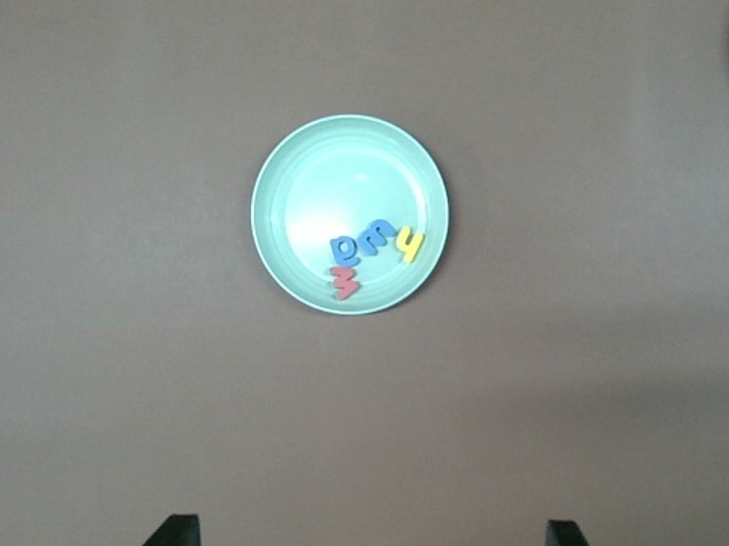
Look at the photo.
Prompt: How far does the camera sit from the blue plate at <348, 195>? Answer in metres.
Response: Its depth is about 0.61 m.

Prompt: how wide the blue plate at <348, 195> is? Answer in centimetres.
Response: Something like 20 cm.

